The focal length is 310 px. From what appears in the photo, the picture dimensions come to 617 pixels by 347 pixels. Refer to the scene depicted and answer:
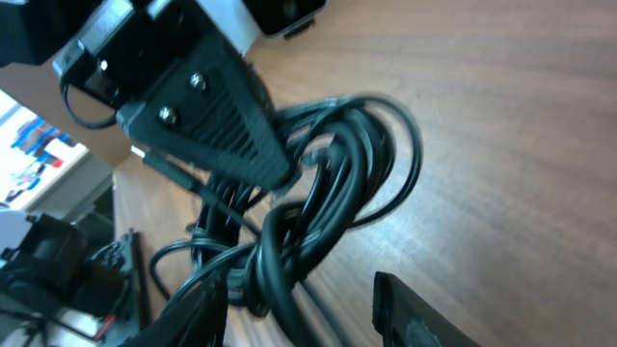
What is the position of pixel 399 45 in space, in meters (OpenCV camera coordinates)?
(0.144, -0.194, 0.475)

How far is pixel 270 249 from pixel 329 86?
17.39 inches

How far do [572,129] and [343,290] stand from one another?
9.43 inches

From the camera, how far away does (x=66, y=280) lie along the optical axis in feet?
1.129

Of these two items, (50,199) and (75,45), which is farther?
(50,199)

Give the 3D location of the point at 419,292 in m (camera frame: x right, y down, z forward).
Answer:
(0.091, 0.095, 0.248)

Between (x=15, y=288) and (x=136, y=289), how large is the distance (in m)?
0.128

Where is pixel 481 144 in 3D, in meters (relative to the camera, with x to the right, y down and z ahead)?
(0.169, -0.028, 0.298)

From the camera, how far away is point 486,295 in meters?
0.223

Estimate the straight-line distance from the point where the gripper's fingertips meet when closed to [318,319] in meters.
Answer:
0.209

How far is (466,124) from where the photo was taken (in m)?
0.322

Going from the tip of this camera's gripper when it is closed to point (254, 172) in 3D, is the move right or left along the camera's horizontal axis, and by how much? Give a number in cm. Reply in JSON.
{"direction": "left", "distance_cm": 2.1}

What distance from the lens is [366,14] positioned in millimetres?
599

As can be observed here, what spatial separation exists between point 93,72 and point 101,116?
75.7 centimetres

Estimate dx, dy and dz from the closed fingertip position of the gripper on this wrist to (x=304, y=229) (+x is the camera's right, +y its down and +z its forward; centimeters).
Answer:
(0.0, -1.3, 2.4)

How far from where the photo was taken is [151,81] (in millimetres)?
146

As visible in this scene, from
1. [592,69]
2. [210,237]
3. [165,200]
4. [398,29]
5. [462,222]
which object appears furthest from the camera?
[165,200]

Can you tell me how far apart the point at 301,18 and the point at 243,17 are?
3.3 centimetres

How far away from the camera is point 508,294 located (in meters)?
0.216

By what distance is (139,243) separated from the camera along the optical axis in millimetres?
529

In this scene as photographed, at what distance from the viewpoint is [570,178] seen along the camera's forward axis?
23.9cm

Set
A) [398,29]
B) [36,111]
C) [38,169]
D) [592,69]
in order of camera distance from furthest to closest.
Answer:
1. [38,169]
2. [36,111]
3. [398,29]
4. [592,69]

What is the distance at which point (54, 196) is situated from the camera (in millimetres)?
1823

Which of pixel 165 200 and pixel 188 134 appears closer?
pixel 188 134

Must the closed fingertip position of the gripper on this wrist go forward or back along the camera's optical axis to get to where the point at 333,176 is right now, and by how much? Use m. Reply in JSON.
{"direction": "forward", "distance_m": 0.024}

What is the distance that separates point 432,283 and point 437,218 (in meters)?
0.059

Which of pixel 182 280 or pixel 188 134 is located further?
pixel 182 280
